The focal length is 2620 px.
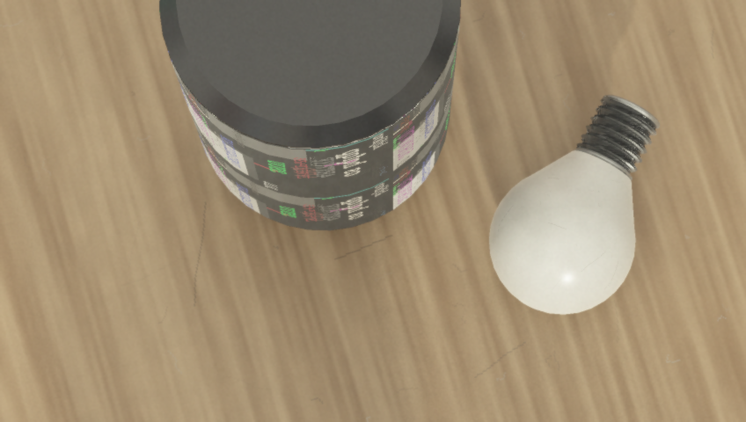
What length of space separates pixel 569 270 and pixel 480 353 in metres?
0.044

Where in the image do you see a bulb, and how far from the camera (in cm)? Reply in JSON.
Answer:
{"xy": [574, 216], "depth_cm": 64.7}

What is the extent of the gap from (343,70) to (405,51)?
0.014m

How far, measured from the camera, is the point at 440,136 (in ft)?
2.143

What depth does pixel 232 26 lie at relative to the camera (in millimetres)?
567

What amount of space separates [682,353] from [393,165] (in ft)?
0.352

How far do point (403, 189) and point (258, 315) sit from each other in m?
0.053

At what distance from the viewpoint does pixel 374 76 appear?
56.5 centimetres

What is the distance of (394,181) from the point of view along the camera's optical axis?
64.0 cm

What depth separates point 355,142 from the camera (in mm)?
570

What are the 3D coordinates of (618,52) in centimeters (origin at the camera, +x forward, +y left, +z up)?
(69.1, -6.5, 4.2)

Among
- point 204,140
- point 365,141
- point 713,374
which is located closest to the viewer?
point 365,141

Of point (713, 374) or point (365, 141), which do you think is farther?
point (713, 374)

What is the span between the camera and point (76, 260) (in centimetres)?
68.3

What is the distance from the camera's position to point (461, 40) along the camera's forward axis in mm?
692

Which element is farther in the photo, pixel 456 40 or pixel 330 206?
pixel 330 206

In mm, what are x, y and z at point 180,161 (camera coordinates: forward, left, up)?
(687, 50, 13)

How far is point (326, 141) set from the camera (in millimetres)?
566
